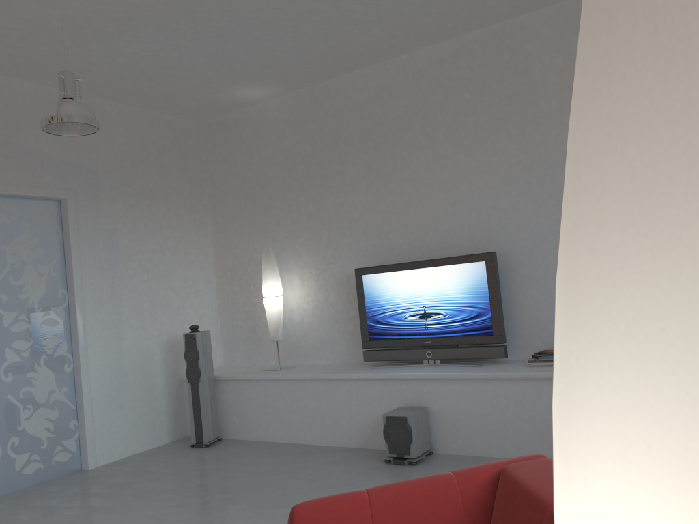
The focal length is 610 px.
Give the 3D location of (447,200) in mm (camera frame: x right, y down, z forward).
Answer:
(877, -547, 5418)

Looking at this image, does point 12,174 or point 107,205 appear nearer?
point 12,174

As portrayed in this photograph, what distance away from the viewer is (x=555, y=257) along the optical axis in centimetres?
491

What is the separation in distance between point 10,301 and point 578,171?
18.6ft

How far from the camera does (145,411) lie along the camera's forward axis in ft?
19.7

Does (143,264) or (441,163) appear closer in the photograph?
(441,163)

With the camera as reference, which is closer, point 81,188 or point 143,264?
point 81,188

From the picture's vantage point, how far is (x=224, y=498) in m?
4.28

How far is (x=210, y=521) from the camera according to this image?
12.6 ft

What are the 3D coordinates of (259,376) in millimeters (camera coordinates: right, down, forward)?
(-861, 1103, 5807)

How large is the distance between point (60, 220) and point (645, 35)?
6006 millimetres

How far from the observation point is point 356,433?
528 cm

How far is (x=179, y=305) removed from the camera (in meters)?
6.53

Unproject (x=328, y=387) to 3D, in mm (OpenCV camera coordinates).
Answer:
(-187, 1129, 5428)

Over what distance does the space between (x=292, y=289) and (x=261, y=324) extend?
23.1 inches

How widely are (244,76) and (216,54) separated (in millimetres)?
607

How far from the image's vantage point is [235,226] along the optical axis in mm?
6826

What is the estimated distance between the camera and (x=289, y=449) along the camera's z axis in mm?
5441

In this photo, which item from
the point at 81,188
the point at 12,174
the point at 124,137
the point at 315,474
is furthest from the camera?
the point at 124,137

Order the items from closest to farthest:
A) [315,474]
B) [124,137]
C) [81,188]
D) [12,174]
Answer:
[315,474], [12,174], [81,188], [124,137]

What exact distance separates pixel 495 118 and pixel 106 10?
124 inches

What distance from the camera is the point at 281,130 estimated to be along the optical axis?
6.44 m

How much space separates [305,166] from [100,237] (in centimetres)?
213
